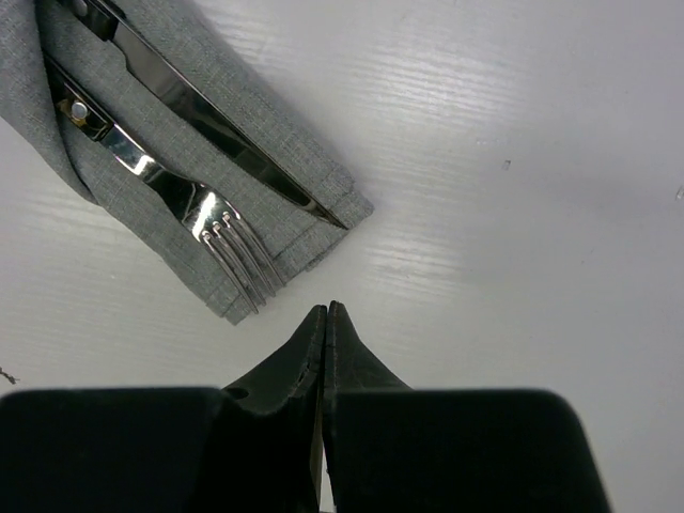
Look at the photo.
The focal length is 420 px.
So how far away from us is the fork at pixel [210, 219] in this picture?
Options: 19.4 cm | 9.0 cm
19.4 cm
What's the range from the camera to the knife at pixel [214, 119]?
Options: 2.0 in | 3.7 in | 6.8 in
6.8 in
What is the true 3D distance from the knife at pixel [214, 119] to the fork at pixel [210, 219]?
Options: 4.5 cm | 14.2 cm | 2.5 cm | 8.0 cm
4.5 cm
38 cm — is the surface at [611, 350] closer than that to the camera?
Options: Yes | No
Yes
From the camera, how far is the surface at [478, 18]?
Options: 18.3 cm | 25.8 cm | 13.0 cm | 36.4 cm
18.3 cm
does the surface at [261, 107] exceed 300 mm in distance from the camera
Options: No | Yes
No
